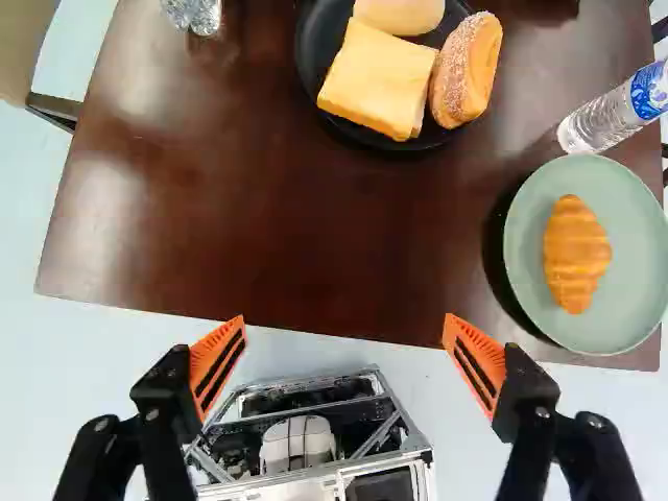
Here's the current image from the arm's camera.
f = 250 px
Depth reading at the croissant at (575,255)?
(1) 0.45 m
(2) 1.18 m
(3) 0.73 m
(4) 0.28 m
4
Find the distance between the sugared roll at (466,68) and the camera.
(1) 0.65 m
(2) 0.42 m
(3) 0.27 m
3
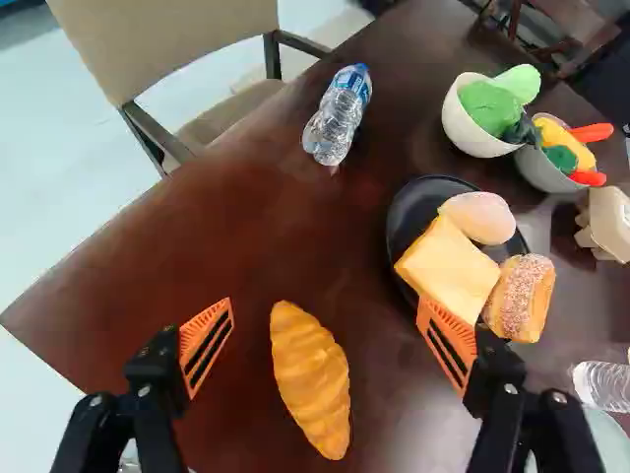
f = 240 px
Depth reading at the black plate at (406,202)?
(1) 0.66 m
(2) 0.34 m
(3) 0.09 m
(4) 0.18 m
2
Find the distance between the golden-brown croissant at (311,379) and the camera.
(1) 0.20 m
(2) 0.40 m
1
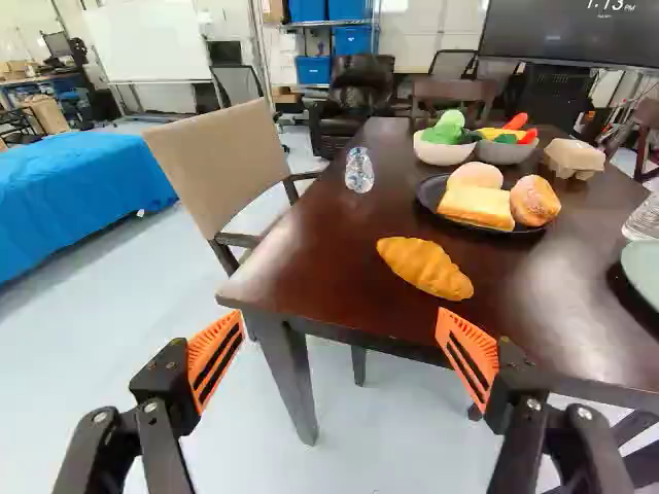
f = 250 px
Depth reading at the carton at (574,157)?
(1) 1.45 m
(2) 0.35 m
(3) 0.91 m
(4) 0.57 m
4
Find the distance between the spot at pixel (589,67) and the camera.
(1) 4.75 m
(2) 2.23 m
(3) 3.26 m
(4) 6.92 m
2
